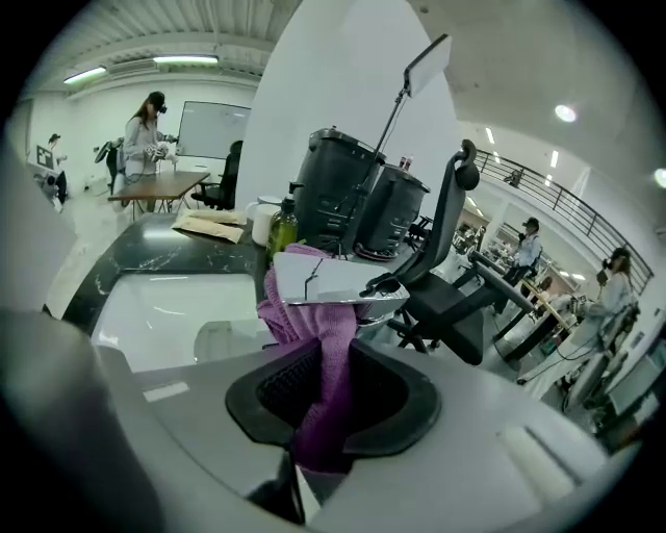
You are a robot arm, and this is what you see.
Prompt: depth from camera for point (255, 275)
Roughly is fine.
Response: I'd say 31 cm.

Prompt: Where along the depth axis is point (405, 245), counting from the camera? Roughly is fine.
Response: Maybe 280 cm.

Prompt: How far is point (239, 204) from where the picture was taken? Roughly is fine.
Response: Close to 76 cm.

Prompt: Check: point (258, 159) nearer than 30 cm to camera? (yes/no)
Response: No.

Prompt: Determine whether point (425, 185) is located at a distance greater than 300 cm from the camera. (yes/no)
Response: No.

